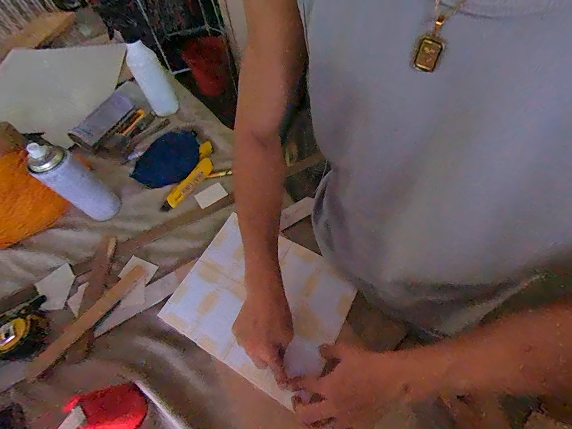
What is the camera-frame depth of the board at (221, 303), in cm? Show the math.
Opposite edges: (188, 273), (323, 369)
Real size parallel to the image plane ~ 27.8 cm
Size in pixels = sqrt((323 - 188)**2 + (369 - 273)**2) = 166 px
Focal length ~ 270 px
Distance = focal length * real size / size in pixels = 270 * 27.8 / 166 = 45.2 cm
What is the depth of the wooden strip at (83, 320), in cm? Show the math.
Opposite edges: (25, 379), (143, 267)
Real size parallel to the image plane ~ 27.4 cm
Size in pixels = sqrt((143 - 25)**2 + (379 - 267)**2) = 163 px
Distance = focal length * real size / size in pixels = 270 * 27.4 / 163 = 45.4 cm
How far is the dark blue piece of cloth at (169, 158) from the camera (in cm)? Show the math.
Opposite edges: (195, 131), (146, 186)
Real size parallel to the image plane ~ 17.5 cm
Size in pixels = sqrt((195 - 146)**2 + (186 - 131)**2) = 74 px
Distance = focal length * real size / size in pixels = 270 * 17.5 / 74 = 63.9 cm
